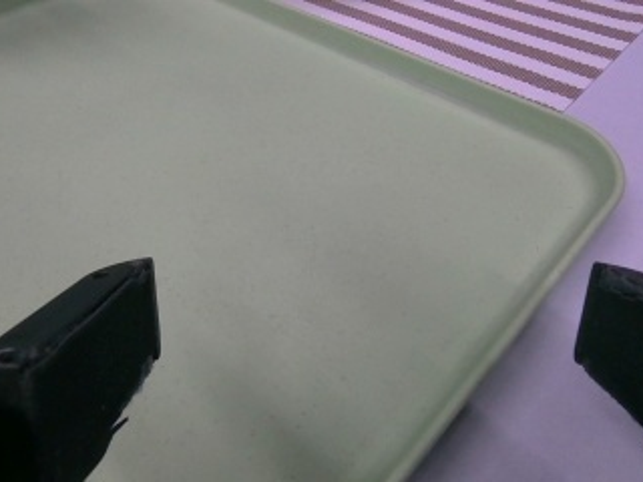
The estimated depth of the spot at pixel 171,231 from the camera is 167 millimetres.
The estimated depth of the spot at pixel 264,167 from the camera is 186 millimetres.
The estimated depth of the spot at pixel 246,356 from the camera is 134 millimetres.
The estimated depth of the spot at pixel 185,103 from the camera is 221 millimetres.
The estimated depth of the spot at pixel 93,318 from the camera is 64 millimetres.
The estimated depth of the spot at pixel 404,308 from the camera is 140 millimetres.
